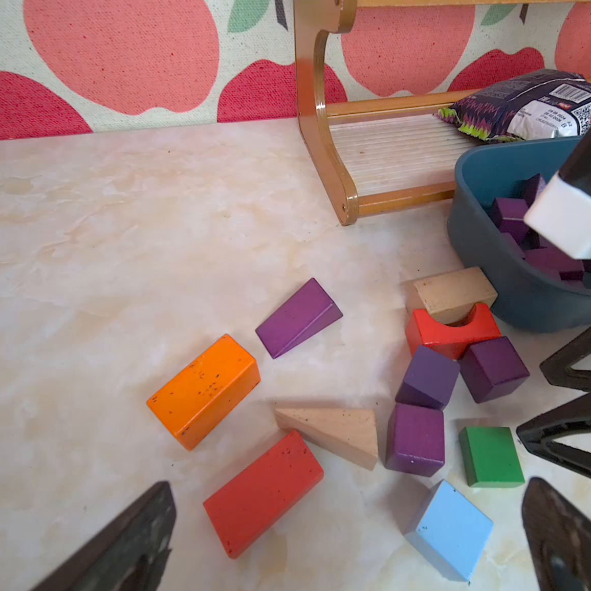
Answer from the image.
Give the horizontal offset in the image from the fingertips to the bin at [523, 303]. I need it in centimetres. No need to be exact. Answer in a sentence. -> Relative to the jaws, the side-to-side position of the bin at [523, 303] is 13 centimetres to the right.
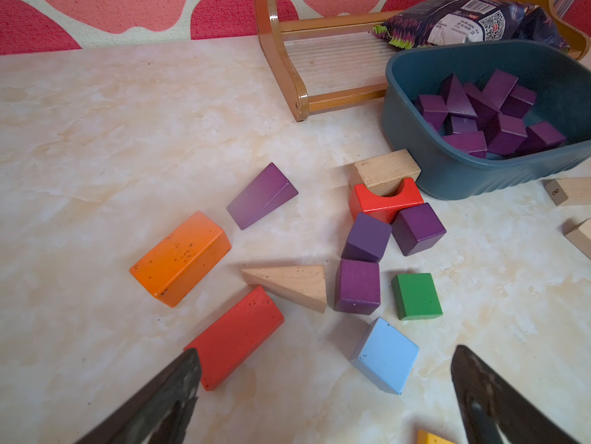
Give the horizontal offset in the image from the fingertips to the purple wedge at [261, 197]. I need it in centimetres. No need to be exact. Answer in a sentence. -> Relative to the jaws, the side-to-side position of the purple wedge at [261, 197] is 5 centimetres to the left.
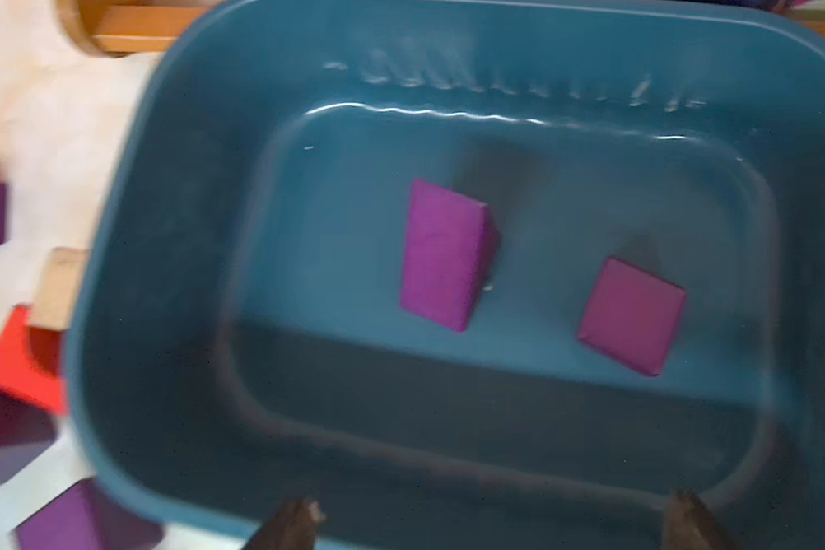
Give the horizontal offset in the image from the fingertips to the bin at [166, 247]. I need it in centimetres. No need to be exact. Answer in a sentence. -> Relative to the jaws, the side-to-side position of the bin at [166, 247] is 12 centimetres to the left.
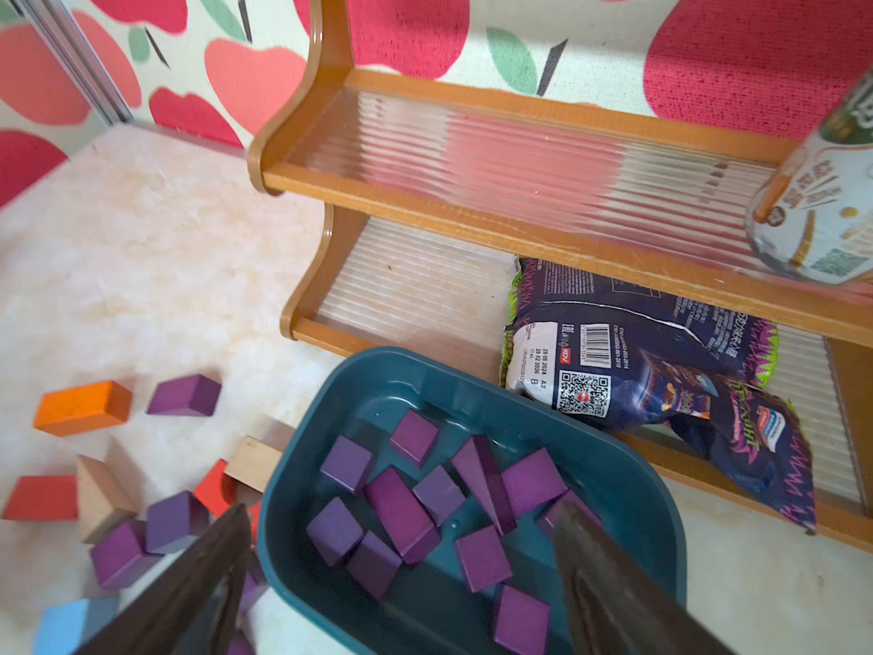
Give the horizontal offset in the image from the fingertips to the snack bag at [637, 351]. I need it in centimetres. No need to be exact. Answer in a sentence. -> Relative to the jaws, the side-to-side position of the snack bag at [637, 351] is 17 centimetres to the right.
